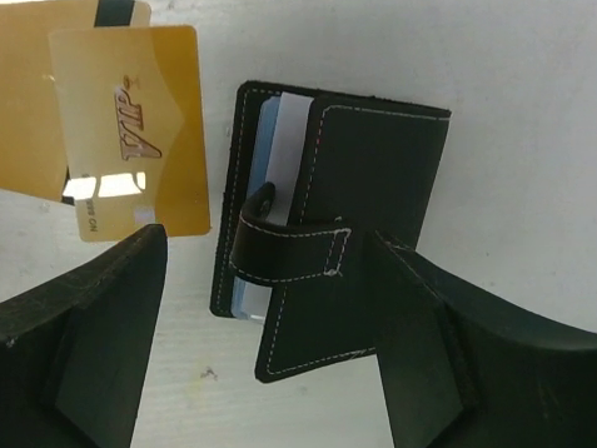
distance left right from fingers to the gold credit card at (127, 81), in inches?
Looks like 2.1in to the left.
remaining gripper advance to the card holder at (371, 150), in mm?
Approx. 32mm.
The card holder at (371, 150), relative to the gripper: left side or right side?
Confirmed: right.
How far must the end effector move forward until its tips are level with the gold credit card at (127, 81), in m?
0.066m or so.
